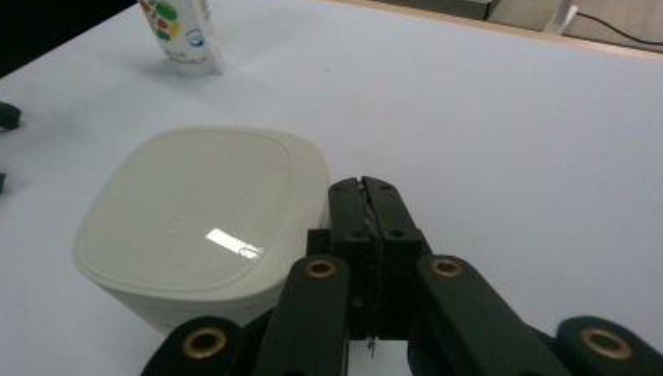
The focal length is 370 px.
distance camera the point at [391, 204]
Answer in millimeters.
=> Along the camera's viewing axis, the point at [391, 204] is 97 millimeters out.
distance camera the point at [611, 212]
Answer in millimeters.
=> Along the camera's viewing axis, the point at [611, 212] is 239 millimeters out.
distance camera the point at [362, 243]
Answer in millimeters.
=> Along the camera's viewing axis, the point at [362, 243] is 82 millimeters out.
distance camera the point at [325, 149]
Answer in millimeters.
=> Along the camera's viewing axis, the point at [325, 149] is 298 millimeters out.
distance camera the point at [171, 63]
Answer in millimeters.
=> Along the camera's viewing axis, the point at [171, 63] is 379 millimeters out.
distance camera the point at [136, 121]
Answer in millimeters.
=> Along the camera's viewing axis, the point at [136, 121] is 346 millimeters out.
